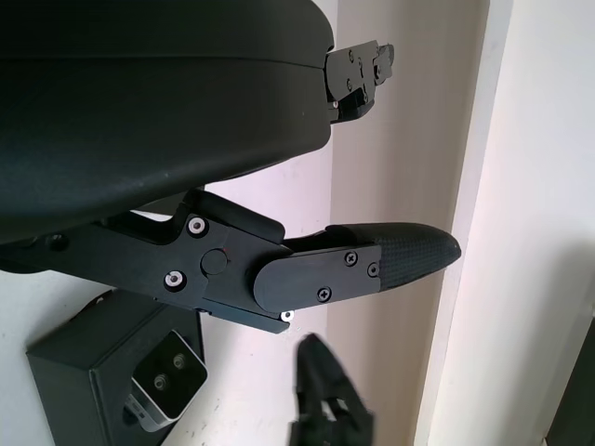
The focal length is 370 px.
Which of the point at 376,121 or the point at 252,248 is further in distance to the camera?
the point at 376,121

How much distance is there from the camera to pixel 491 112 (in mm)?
435

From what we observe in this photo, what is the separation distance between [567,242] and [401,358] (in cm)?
29.9

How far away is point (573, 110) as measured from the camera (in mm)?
423

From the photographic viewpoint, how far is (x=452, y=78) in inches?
17.74

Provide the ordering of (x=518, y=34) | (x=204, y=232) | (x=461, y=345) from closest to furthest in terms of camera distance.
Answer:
(x=204, y=232)
(x=518, y=34)
(x=461, y=345)

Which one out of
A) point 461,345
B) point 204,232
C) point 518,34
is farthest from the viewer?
point 461,345

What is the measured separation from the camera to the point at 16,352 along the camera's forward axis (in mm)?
134

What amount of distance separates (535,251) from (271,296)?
52.5 cm

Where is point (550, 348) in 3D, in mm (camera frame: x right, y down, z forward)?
(383, 196, 545)

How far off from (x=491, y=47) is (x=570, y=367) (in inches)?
19.04

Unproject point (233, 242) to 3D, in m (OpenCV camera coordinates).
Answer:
(-0.015, 0.005, 0.085)

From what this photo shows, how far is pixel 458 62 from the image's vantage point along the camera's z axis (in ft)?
1.45

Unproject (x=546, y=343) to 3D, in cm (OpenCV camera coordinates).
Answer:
(37.5, 18.7, 54.4)

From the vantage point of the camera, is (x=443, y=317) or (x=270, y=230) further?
(x=443, y=317)

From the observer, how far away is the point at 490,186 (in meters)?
0.48

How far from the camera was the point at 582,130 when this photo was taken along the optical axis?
42.8 cm

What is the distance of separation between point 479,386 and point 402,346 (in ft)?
0.51

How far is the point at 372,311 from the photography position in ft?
1.91

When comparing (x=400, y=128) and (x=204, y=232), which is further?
(x=400, y=128)

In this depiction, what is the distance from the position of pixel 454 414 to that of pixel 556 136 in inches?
19.41

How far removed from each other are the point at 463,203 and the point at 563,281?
0.18 meters

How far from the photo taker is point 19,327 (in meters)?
0.13
